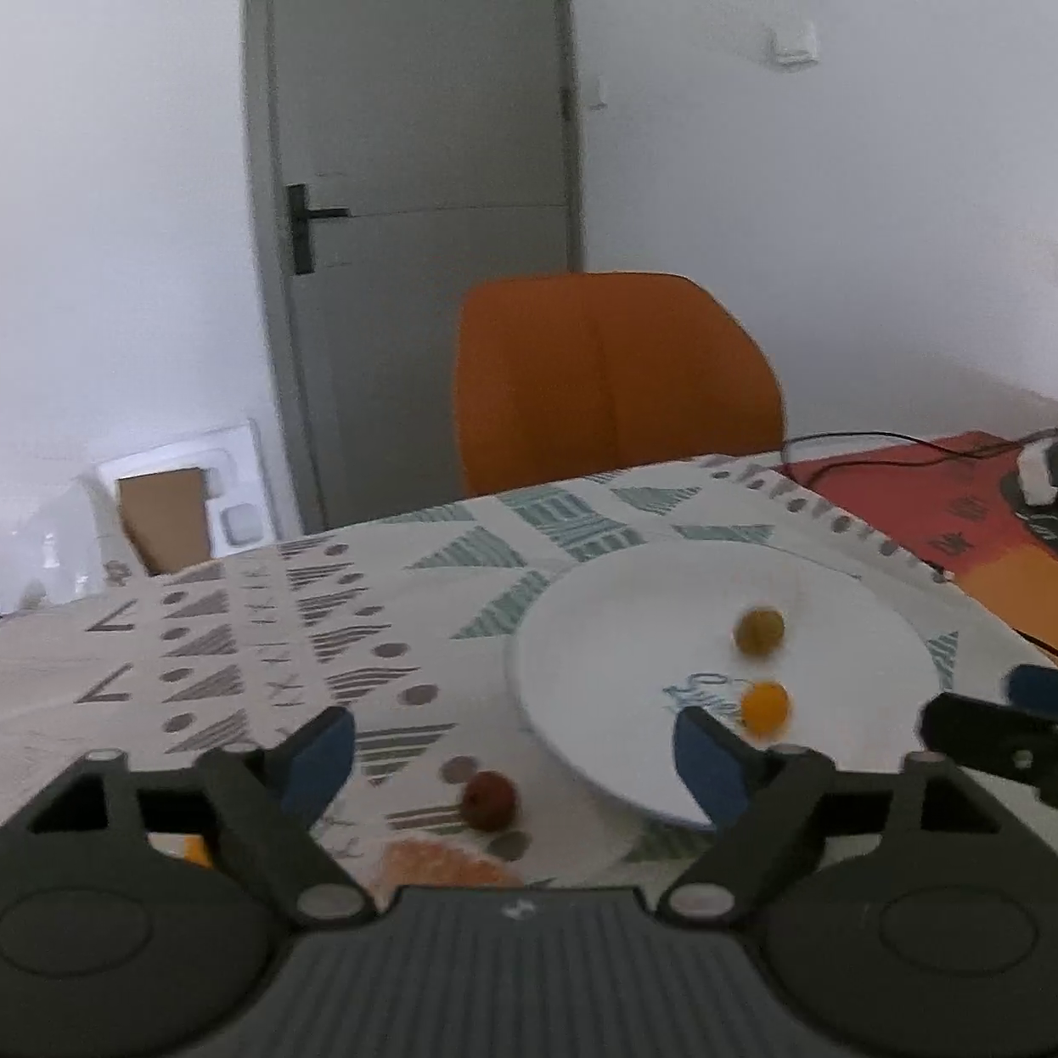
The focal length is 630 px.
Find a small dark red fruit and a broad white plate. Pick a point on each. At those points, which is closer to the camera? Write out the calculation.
Small dark red fruit: at (489, 801), depth: about 23.8 cm
Broad white plate: at (609, 612), depth: about 33.6 cm
Compare the depths: 23.8 < 33.6
Closer: small dark red fruit
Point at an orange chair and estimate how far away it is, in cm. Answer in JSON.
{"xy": [613, 382], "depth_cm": 81.4}
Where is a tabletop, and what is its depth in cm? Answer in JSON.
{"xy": [47, 670], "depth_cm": 33.8}
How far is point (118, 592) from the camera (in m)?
0.42
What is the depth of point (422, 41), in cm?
120.4
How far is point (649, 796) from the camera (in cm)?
22.1
